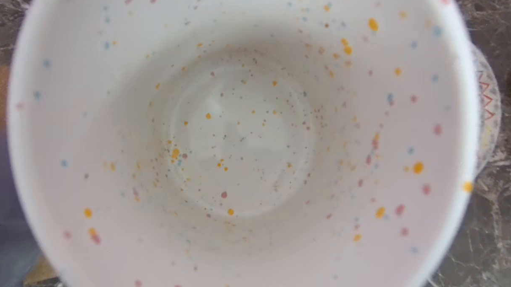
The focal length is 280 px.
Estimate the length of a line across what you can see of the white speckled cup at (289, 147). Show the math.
Physical span ≈ 8.6 cm
Edge pixels: (11, 147), (476, 147)
Apparent span = 476 - 11 = 465 px
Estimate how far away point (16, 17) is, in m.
0.172
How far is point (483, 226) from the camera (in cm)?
18.8
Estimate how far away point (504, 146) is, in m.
0.188
